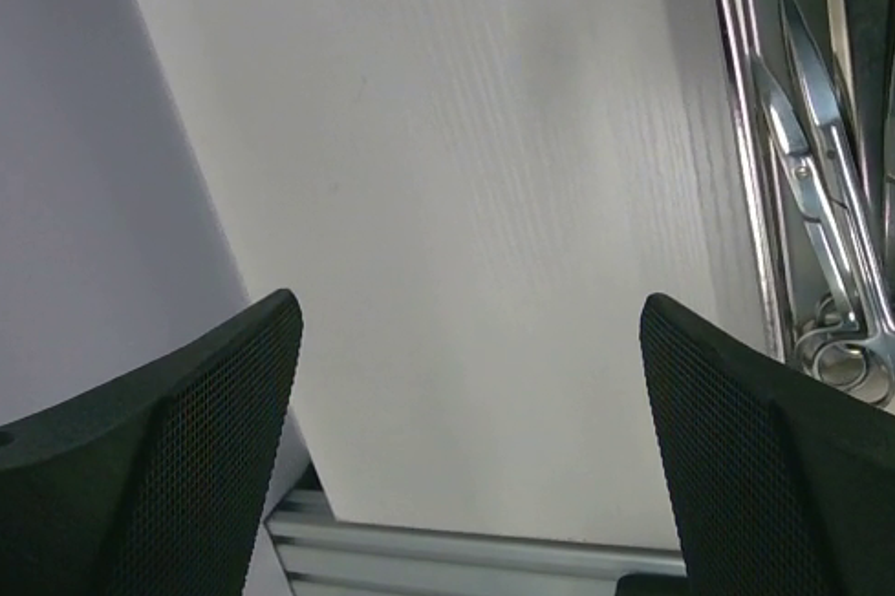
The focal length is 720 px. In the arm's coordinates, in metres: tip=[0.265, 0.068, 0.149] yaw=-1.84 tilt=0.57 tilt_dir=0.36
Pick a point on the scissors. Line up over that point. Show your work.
Scissors: pixel (888, 337)
Where the gripper would land: (604, 124)
Offset right in the picture ≈ 0.109 m
Offset up in the picture ≈ -0.064 m
Picture right, in the arm's axes = (cos(yaw), sin(yaw)) = (cos(-1.84), sin(-1.84)) = (-0.266, -0.964)
Picture up, in the arm's axes = (-sin(yaw), cos(yaw)) = (0.964, -0.266)
Move = offset right × picture right + offset up × picture up = 0.109 × (-0.266, -0.964) + (-0.064) × (0.964, -0.266) = (-0.091, -0.088) m
Target = tip + move = (0.265, 0.068) + (-0.091, -0.088) = (0.174, -0.020) m
Length of the move = √((-0.091)² + (-0.088)²) = 0.127 m
Lined up already (within 0.02 m)? 0.127 ≥ 0.02, so no
